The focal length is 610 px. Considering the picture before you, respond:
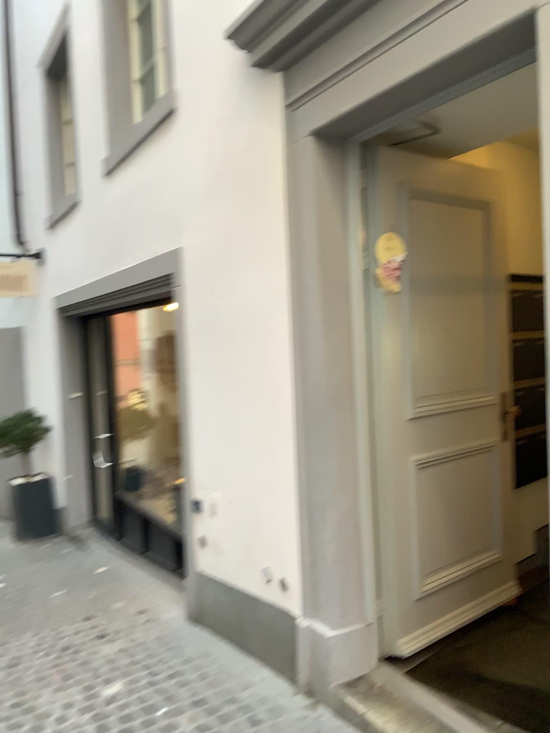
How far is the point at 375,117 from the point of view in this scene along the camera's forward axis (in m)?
2.31

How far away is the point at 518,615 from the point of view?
3166mm

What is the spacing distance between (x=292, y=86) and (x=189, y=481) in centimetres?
234

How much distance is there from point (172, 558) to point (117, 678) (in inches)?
73.8

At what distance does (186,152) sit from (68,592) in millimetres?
3228

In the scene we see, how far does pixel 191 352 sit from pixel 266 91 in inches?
58.7

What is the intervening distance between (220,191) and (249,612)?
2.19 meters

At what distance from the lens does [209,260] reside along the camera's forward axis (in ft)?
10.9

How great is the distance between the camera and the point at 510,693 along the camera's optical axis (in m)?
2.51

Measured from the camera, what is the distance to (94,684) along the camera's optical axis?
298 centimetres

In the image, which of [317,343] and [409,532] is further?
[409,532]

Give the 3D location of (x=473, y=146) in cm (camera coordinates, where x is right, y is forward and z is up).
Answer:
(95, 290, 101)

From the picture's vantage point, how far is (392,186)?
273 centimetres

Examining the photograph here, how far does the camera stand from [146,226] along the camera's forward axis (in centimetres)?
418

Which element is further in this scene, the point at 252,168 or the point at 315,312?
the point at 252,168

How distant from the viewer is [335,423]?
8.50 ft

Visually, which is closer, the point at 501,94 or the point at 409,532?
the point at 501,94

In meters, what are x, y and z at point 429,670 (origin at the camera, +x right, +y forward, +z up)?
(0.69, 2.68, -1.37)

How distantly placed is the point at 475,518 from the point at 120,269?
302cm

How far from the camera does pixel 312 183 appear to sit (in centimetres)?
254

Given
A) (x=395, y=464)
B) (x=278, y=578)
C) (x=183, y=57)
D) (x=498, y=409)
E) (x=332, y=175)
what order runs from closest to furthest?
(x=332, y=175)
(x=395, y=464)
(x=278, y=578)
(x=498, y=409)
(x=183, y=57)

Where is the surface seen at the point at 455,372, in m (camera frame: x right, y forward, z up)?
(0.89, 3.00, -0.07)

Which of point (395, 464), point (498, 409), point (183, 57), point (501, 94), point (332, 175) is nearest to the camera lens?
point (501, 94)
